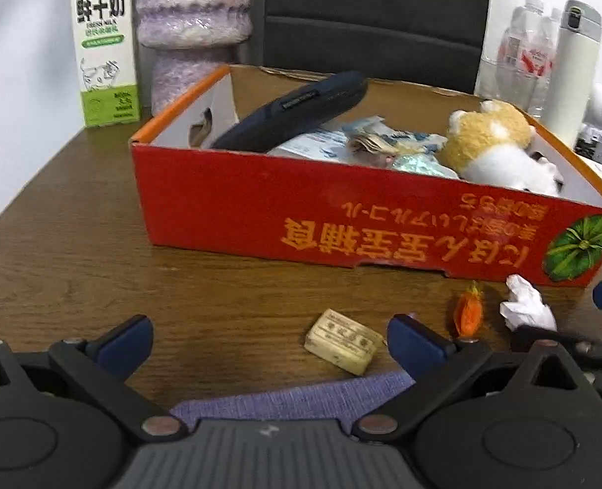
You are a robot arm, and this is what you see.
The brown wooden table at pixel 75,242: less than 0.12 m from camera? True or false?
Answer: false
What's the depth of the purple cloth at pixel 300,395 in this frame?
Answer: ~0.155 m
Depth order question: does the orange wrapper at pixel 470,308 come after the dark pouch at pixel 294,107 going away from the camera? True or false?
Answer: false
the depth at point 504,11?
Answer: ~0.424 m
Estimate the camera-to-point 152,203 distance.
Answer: ~0.201 m
